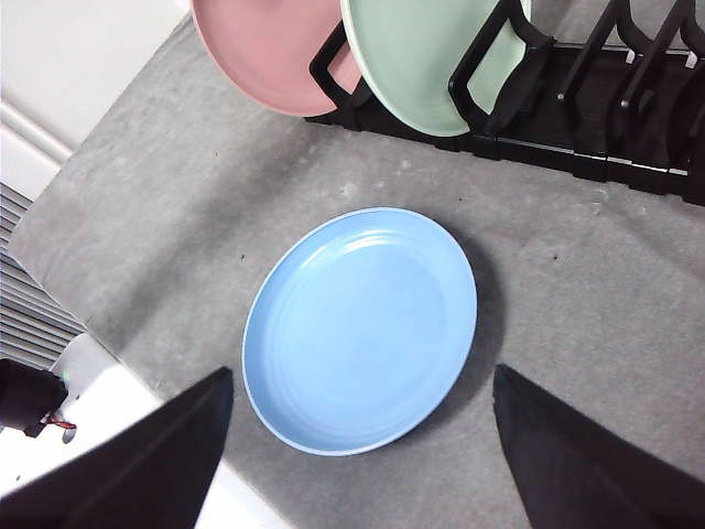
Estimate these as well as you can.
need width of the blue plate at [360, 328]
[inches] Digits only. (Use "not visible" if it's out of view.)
7.7
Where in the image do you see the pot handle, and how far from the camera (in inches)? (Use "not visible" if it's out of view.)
not visible
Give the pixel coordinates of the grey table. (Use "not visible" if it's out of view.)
[617, 277]
